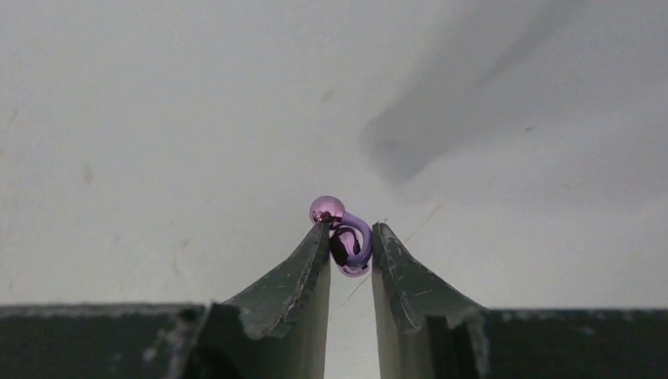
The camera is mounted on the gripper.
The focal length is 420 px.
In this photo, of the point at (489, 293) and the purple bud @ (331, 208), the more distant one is the point at (489, 293).
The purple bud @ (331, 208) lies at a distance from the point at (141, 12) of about 10.5 centimetres.
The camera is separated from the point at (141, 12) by 16.3 centimetres.
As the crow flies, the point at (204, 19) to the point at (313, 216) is 8.6 centimetres.
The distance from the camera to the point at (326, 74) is 16.5 centimetres.
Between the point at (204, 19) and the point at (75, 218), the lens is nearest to the point at (204, 19).
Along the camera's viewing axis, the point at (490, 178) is 17.2 centimetres out.
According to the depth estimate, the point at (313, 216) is 15.9 centimetres from the camera.
